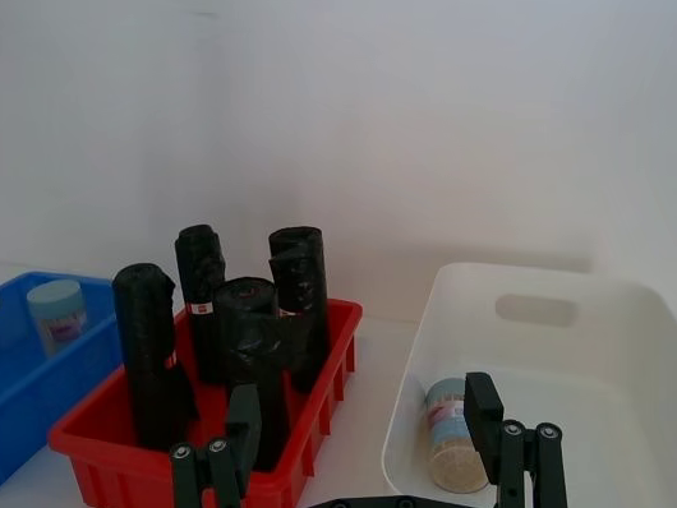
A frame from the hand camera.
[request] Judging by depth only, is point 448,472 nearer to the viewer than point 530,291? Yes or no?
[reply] yes
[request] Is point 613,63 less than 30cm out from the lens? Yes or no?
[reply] no
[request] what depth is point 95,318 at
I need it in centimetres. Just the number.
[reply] 57
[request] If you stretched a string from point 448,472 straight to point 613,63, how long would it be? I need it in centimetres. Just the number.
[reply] 38
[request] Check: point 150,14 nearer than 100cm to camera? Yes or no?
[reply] yes
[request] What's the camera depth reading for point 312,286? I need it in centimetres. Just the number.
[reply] 44
